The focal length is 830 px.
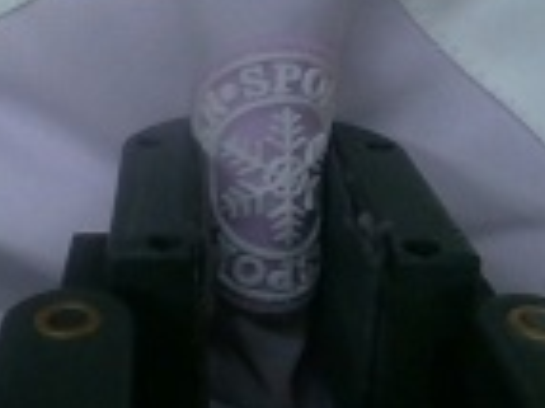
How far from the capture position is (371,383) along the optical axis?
0.08 metres

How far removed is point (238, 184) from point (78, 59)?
0.101 feet

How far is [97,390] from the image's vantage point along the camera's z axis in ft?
0.20

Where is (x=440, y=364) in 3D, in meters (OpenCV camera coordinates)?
(0.015, 0.015, 0.080)

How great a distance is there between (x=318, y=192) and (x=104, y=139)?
0.127 feet

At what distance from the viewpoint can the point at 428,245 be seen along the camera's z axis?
81mm

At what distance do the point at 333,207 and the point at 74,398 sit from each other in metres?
0.04

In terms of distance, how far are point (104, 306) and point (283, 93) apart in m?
0.04

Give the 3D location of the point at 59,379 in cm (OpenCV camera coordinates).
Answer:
(-1.6, 1.3, 6.2)

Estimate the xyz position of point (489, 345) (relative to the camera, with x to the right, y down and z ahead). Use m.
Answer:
(0.018, 0.012, 0.071)

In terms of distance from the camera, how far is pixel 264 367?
99mm

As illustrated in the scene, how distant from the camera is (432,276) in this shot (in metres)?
0.08

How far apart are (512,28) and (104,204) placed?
0.07m

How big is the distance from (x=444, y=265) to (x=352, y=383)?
0.01 m

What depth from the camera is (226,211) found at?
0.313 ft

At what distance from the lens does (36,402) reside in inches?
2.34

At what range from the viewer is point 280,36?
95mm

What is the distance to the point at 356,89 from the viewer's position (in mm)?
113
